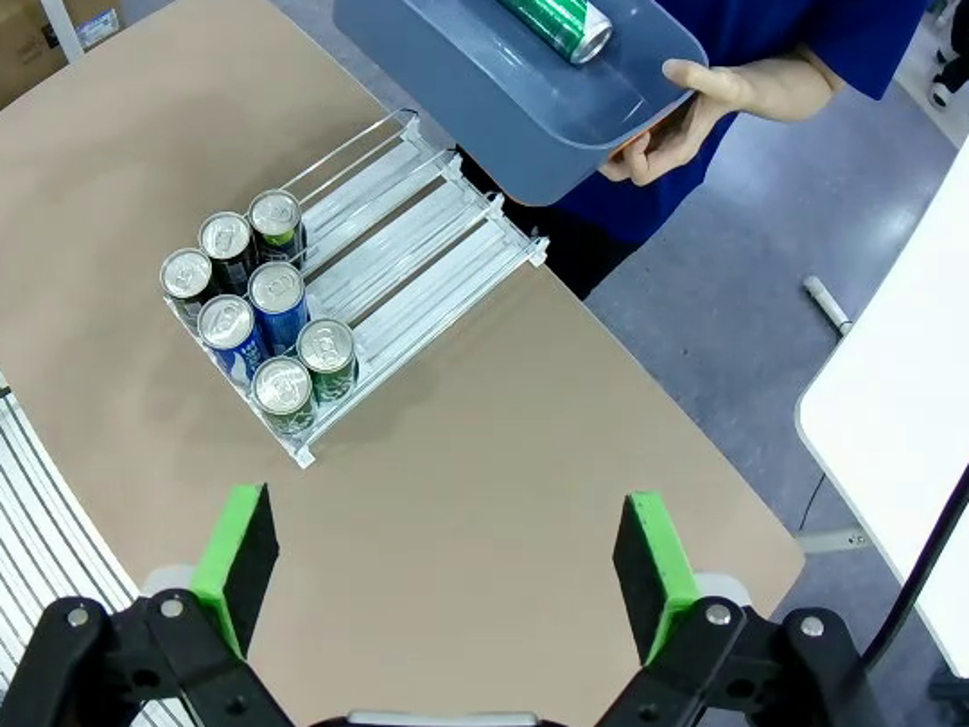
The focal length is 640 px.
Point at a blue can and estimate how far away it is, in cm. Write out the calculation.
Position in the image: (275, 286)
Edges: (258, 314), (304, 299)
Size in pixels = √((304 − 258)² + (314 − 299)²) = 48 px
Actual size ≈ 4.4 cm
Distance = focal length × actual size ÷ size in pixels = 640 × 4.4 ÷ 48 = 58.7 cm
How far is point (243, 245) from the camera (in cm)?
60.0
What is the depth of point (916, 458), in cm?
75.4
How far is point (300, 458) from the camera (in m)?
0.648
